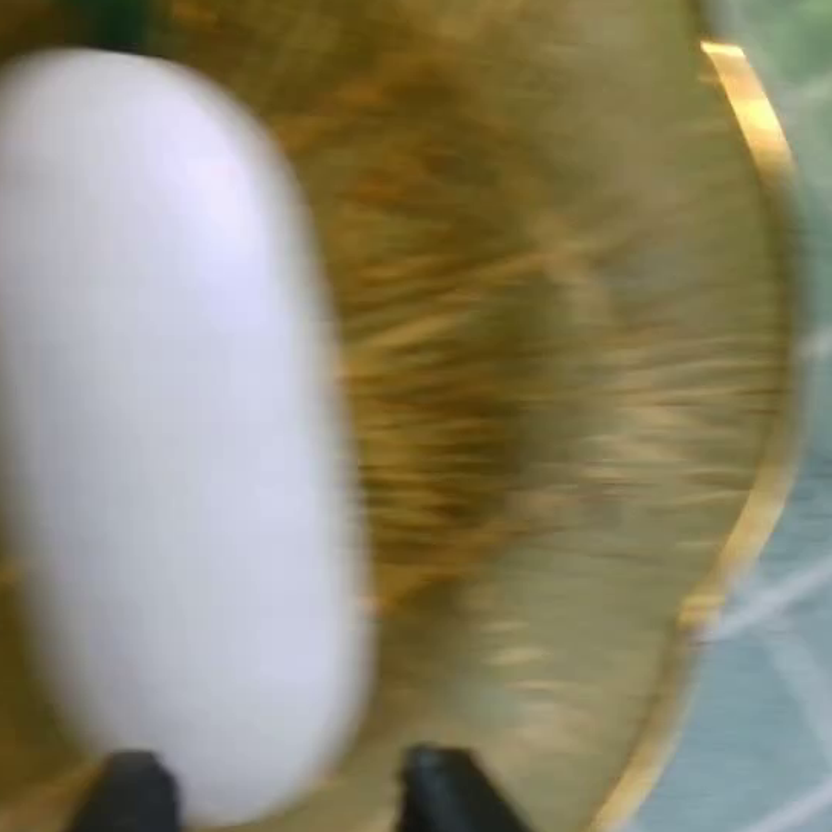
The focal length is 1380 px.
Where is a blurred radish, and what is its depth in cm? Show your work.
Location: (162, 419)
Endpoints: (86, 49), (245, 822)
Apparent size = sqrt((245 - 86)**2 + (822 - 49)**2) = 789 px
True size ~ 12.5 cm
Depth = focal length * true size / apparent size = 1380 * 12.5 / 789 = 21.9 cm
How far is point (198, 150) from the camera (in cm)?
19.9
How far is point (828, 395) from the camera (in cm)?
26.0
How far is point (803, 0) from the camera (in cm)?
24.7
